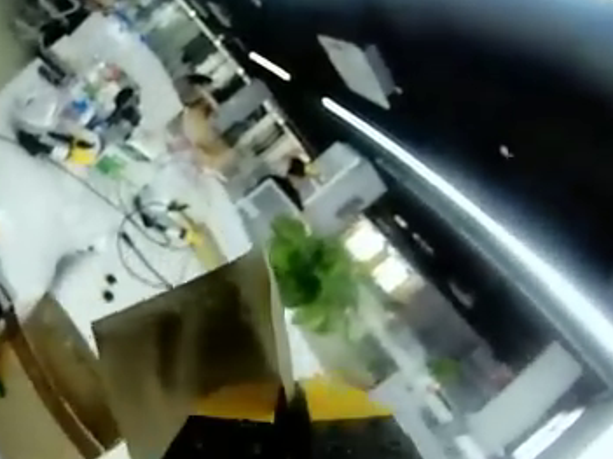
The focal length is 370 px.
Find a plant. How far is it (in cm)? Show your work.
Position in the image: (313, 266)
Edge pixels: (299, 221), (334, 331)
Apparent size = √((334 - 299)² + (331 - 221)²) = 115 px
True size ≈ 31.6 cm
Distance = focal length · true size / apparent size = 370 · 31.6 / 115 = 101.7 cm
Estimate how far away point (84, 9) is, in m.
2.907
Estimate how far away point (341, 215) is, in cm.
569.1
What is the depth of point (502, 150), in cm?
308.3
